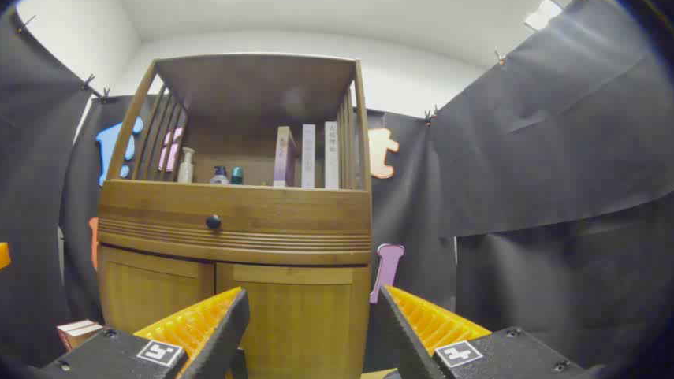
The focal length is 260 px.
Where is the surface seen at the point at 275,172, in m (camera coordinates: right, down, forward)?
(-0.169, -0.054, 0.679)

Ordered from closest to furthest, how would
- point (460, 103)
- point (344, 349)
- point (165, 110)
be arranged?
1. point (344, 349)
2. point (165, 110)
3. point (460, 103)

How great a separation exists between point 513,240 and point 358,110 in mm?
658

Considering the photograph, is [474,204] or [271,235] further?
[474,204]

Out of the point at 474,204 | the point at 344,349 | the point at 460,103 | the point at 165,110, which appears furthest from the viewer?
the point at 460,103

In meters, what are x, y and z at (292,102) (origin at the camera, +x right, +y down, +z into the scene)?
(-0.142, -0.328, 0.785)

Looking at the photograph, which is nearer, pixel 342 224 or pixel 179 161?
pixel 342 224

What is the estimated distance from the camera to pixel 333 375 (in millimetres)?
358

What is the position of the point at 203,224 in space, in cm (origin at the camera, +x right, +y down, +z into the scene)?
(-22.2, 6.7, 37.8)

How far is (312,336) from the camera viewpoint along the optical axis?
0.37 metres

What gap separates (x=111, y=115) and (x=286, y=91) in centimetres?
91.9

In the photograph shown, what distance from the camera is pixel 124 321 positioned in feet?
0.95

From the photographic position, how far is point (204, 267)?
0.36 m

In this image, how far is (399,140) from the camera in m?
1.22

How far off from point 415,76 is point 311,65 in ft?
6.15

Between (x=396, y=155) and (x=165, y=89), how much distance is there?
101.8cm

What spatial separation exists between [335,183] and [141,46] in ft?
8.29

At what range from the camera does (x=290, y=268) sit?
15.46 inches

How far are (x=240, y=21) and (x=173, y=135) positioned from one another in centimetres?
186.1

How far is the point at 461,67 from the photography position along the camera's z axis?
7.894 feet

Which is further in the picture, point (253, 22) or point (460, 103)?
point (253, 22)

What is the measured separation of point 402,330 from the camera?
9.8 centimetres

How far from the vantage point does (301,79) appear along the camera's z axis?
68.0 cm
